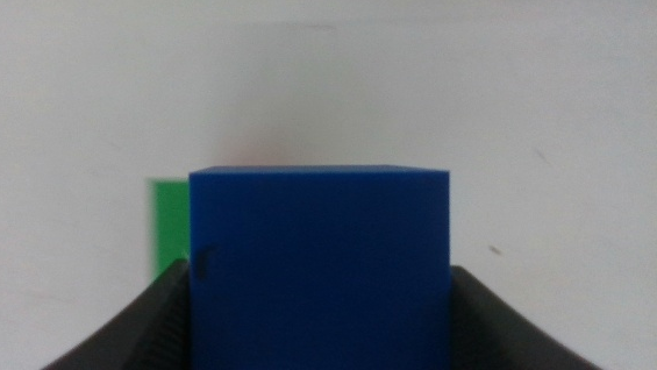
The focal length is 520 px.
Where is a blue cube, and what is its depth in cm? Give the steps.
Location: (321, 277)
Endpoints: (191, 268), (449, 268)
Size in pixels = 449 - 191 = 258 px
Physical size ≈ 5.2 cm
Distance = focal length × physical size / size in pixels = 520 × 5.2 / 258 = 10.5 cm
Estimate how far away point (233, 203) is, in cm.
10.3
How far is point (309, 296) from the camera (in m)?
0.102
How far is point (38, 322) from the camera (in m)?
0.293
